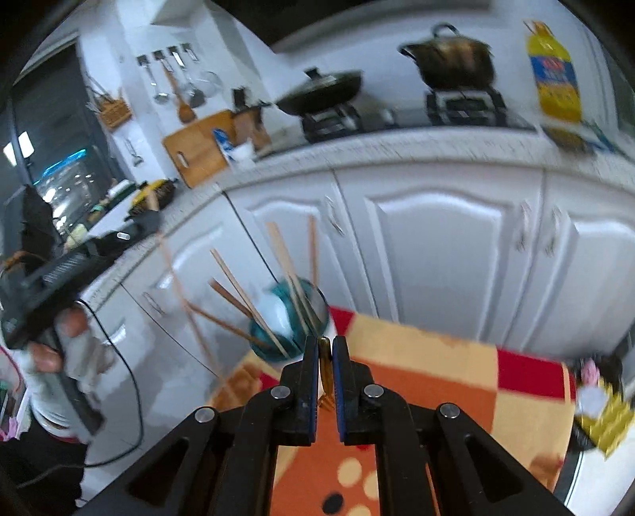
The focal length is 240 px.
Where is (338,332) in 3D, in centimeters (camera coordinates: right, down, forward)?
(3.4, 9.2, 43.9)

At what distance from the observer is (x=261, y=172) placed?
23.24 inches

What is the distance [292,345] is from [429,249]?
0.381 m

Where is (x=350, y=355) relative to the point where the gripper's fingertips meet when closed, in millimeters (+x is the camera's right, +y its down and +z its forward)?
(50, 87, 264)

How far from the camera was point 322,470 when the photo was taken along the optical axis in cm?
26.1

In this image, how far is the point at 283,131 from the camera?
3.535 feet

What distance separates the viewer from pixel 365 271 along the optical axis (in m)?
0.704

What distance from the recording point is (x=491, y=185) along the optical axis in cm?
33.7

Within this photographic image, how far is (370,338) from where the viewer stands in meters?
0.404

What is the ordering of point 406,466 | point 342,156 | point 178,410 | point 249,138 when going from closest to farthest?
point 406,466 → point 342,156 → point 178,410 → point 249,138

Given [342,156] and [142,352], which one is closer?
[342,156]

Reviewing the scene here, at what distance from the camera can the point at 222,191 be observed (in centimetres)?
75.3

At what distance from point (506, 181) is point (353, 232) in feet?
1.296

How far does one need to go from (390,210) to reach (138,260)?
0.677 metres

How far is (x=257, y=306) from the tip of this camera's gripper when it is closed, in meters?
0.233

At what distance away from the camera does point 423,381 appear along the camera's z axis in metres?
0.313

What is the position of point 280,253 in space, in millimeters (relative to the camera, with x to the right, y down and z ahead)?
(-56, -40, 339)

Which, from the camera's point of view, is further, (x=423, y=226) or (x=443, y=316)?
(x=443, y=316)

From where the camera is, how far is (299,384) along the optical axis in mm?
91

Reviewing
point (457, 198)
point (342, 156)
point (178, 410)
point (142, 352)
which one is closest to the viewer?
point (457, 198)

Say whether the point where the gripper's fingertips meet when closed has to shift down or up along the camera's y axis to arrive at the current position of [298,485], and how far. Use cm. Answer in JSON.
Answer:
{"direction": "down", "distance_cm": 24.6}

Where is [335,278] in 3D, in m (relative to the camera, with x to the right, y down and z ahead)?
(0.050, -0.009, 0.811)

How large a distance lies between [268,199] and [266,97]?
72.4 cm

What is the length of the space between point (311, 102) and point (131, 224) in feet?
2.219

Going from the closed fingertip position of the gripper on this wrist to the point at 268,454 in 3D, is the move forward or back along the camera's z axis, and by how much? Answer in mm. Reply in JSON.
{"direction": "back", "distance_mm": 73}

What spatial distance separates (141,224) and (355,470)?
366mm

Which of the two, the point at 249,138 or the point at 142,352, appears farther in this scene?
the point at 249,138
